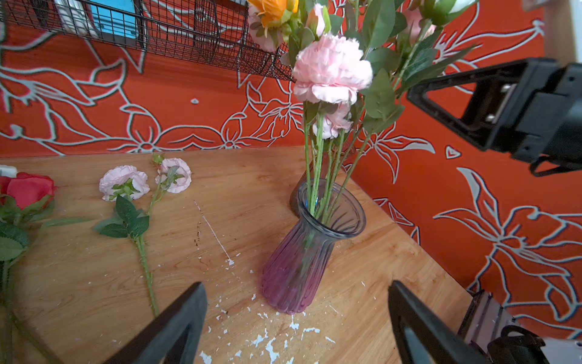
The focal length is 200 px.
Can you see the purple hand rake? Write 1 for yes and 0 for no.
0
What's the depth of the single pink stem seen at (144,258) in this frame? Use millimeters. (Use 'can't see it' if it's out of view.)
~345 millimeters.
